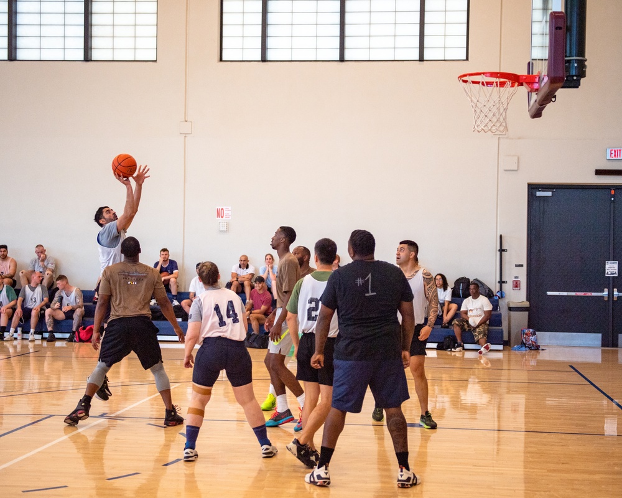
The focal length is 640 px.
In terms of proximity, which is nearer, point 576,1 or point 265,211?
point 576,1

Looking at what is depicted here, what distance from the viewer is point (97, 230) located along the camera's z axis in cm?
1359

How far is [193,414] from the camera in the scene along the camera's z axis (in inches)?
189

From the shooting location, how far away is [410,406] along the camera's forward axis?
6832mm

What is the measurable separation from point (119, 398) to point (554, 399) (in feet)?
16.1

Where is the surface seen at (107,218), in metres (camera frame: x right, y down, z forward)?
(-1.93, -0.29, 6.11)

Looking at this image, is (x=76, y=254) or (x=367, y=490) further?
(x=76, y=254)

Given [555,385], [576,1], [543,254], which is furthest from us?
[543,254]

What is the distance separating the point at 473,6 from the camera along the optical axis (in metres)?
13.0

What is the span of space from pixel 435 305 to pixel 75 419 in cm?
343

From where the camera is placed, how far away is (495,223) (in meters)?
13.0

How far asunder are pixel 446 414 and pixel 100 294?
3576 mm

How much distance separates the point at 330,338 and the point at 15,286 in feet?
36.0

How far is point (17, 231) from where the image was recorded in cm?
1388

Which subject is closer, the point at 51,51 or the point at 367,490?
the point at 367,490

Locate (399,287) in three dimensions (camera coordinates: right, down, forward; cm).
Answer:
(59, 26, 429)

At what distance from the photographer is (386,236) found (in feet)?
43.5

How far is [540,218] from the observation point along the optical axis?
1295 centimetres

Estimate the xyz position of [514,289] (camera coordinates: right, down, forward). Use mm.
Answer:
(4077, 803, 12867)

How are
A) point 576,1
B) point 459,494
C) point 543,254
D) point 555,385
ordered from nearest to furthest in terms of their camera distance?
point 459,494
point 576,1
point 555,385
point 543,254

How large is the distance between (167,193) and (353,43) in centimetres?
502

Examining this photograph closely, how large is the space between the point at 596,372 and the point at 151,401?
6.37m

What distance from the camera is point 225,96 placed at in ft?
44.4
